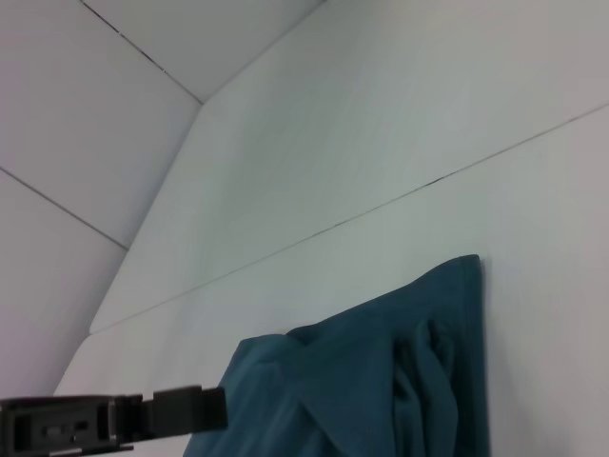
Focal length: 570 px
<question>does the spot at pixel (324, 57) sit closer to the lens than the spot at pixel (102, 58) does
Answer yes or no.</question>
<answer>yes</answer>
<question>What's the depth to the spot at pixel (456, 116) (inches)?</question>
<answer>20.5 inches</answer>
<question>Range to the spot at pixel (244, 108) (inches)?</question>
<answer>42.0 inches</answer>
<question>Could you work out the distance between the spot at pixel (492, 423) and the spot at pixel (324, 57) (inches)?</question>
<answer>27.0 inches</answer>
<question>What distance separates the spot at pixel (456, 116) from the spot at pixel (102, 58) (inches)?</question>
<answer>34.9 inches</answer>
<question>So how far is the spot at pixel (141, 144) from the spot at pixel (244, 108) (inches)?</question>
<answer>10.3 inches</answer>
